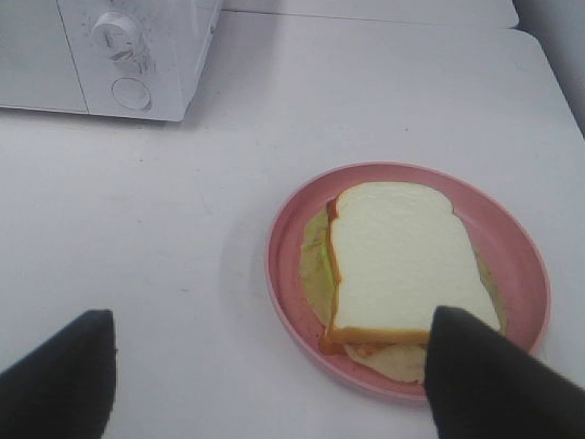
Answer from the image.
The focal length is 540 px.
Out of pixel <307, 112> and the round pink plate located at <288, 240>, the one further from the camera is pixel <307, 112>.
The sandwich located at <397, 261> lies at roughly 15.2 in from the camera.
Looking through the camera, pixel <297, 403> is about 14.3 in away.
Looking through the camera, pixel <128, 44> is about 17.4 in away.
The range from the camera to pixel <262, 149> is 20.8 in.
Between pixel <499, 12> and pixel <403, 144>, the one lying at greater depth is pixel <499, 12>.
